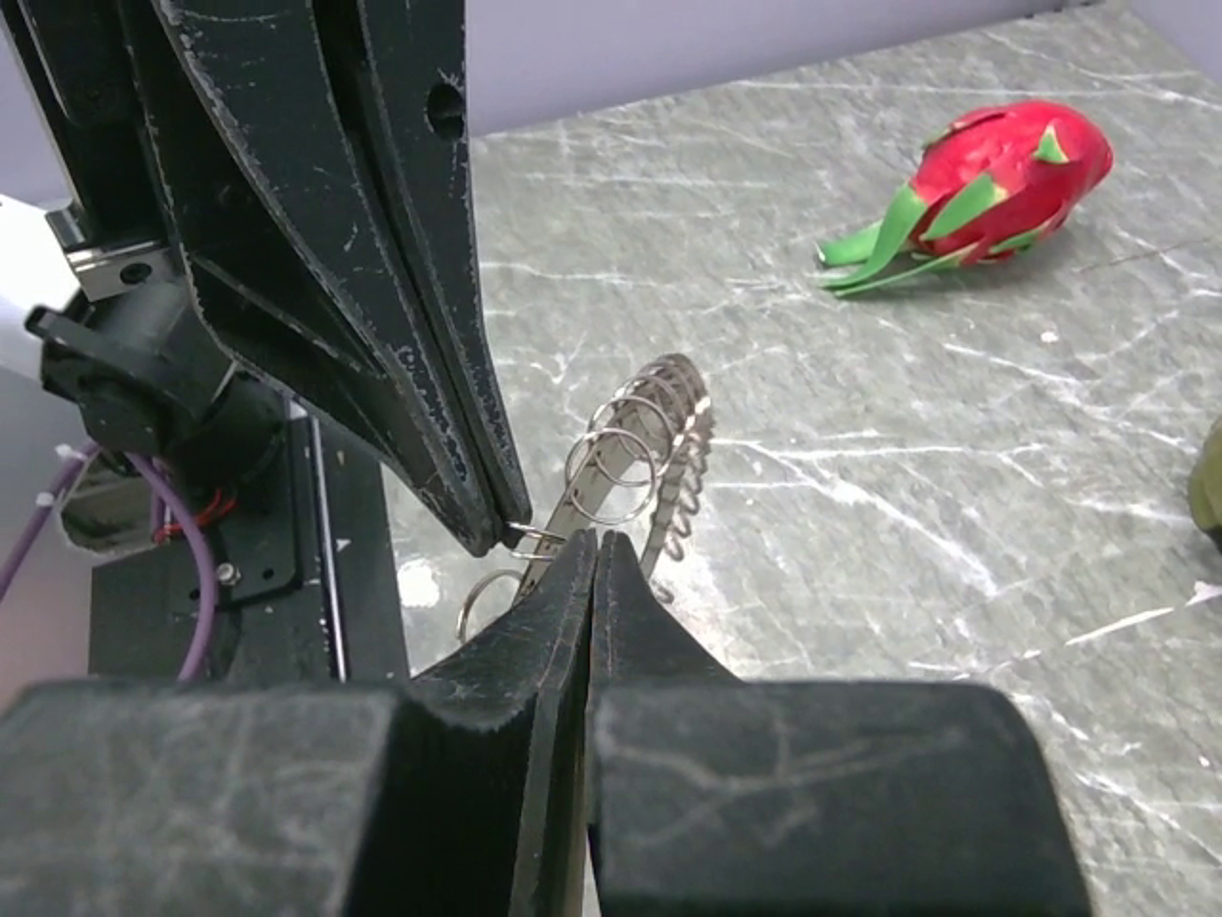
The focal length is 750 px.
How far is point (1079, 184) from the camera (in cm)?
45.9
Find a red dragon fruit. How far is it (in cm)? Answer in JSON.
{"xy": [984, 172], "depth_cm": 45.0}
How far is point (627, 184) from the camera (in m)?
0.58
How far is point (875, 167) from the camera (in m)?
0.57
